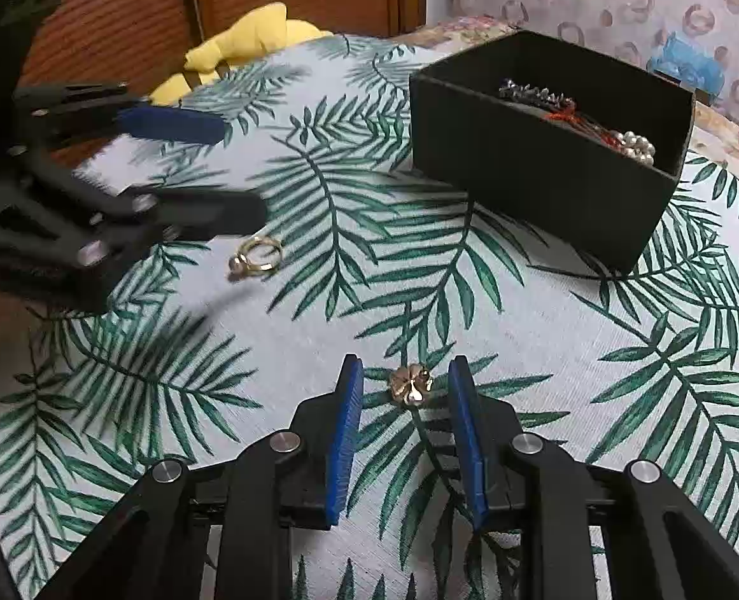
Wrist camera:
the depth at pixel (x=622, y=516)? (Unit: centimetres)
about 5.6 cm
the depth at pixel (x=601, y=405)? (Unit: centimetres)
about 12.0 cm
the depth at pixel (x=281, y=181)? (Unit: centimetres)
about 21.2 cm
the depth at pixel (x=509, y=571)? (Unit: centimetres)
about 9.4 cm
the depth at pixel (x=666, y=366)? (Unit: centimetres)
about 12.2 cm
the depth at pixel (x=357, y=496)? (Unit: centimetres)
about 11.5 cm
